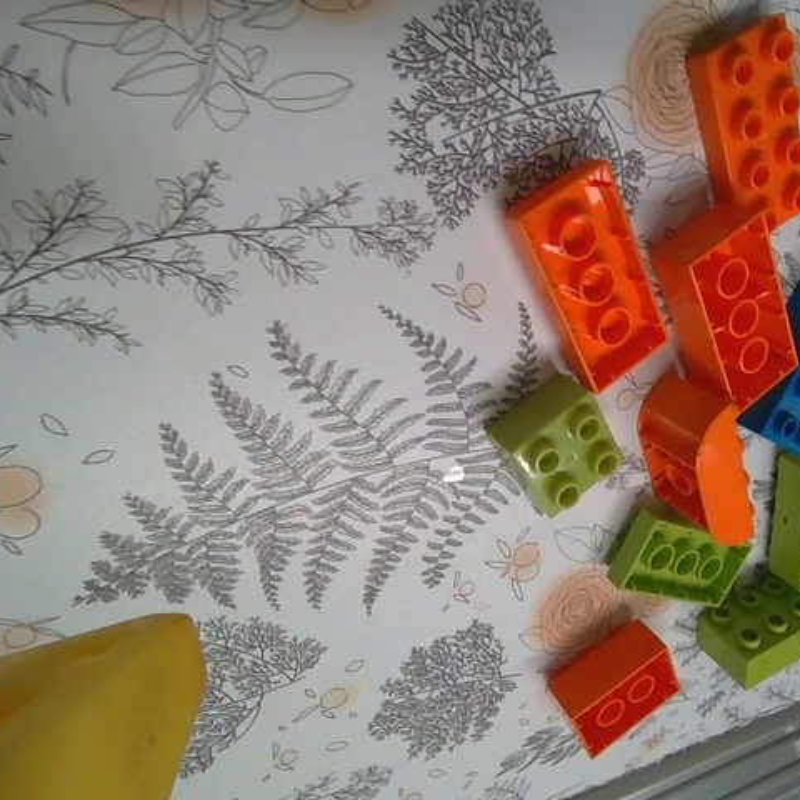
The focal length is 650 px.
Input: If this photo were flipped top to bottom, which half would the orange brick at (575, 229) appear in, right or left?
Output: right
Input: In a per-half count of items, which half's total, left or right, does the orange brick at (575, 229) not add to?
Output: left
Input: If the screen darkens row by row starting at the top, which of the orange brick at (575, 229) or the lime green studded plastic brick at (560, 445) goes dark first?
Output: the orange brick
